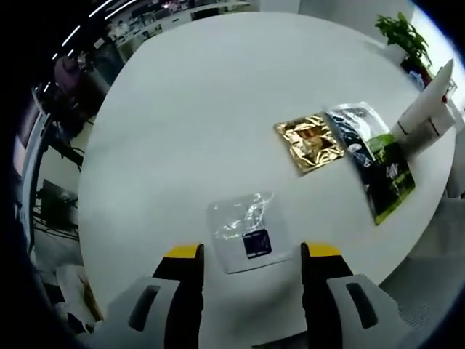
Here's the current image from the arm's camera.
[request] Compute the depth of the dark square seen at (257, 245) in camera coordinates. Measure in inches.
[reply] About 5 in.
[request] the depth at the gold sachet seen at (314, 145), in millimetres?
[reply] Roughly 152 mm.
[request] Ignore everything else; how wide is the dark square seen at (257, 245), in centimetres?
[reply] That'd be about 2 cm.
